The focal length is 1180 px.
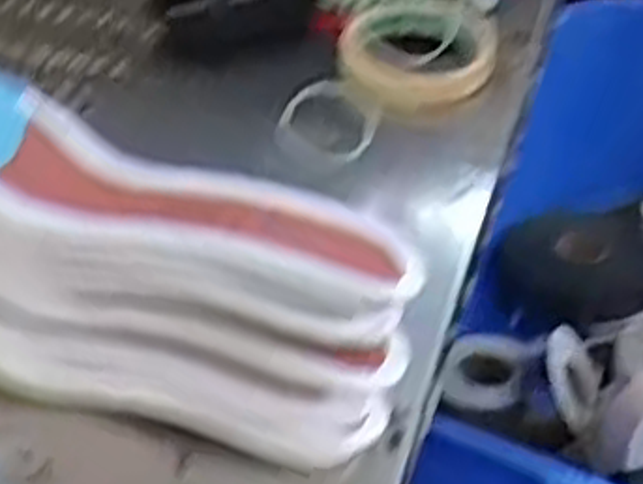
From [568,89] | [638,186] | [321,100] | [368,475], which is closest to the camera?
[368,475]

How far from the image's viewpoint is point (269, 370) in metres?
0.45

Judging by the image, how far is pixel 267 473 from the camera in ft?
1.57

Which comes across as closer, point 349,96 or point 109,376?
point 109,376

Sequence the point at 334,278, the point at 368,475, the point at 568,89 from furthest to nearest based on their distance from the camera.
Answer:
1. the point at 568,89
2. the point at 368,475
3. the point at 334,278

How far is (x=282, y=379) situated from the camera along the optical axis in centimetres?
45.3

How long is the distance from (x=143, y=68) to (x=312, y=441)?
385 mm

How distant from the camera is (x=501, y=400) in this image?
0.80 metres

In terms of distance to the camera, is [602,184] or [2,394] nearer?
[2,394]

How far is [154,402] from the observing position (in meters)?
0.47

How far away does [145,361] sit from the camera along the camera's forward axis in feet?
1.51

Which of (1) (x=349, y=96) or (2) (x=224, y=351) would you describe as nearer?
(2) (x=224, y=351)

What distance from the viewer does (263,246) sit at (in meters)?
0.43

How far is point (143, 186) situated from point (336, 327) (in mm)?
92

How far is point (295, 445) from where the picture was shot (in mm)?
463

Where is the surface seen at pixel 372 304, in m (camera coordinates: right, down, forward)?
(0.019, 0.023, 0.437)

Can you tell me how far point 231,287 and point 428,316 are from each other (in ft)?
1.25

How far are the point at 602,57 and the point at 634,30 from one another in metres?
0.07

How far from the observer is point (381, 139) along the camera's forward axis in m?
0.72

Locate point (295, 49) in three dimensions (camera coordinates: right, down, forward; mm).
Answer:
(-17, -124, 766)

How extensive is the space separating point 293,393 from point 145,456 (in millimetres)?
74

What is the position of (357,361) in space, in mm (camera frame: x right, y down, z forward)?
(14, 45, 449)

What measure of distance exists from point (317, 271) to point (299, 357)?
37 mm
